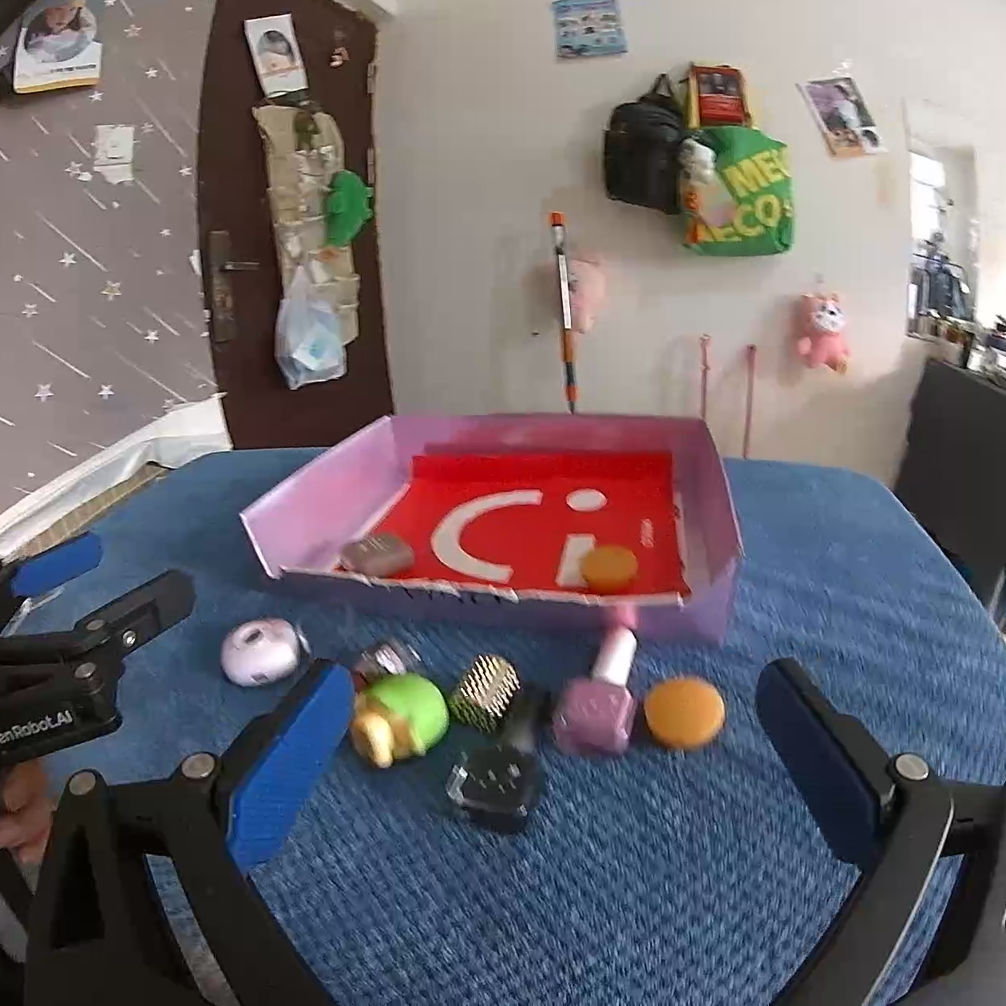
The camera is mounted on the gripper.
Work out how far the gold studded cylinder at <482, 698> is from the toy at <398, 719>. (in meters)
0.041

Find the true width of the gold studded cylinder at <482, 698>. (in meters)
0.025

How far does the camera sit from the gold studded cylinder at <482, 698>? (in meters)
0.219

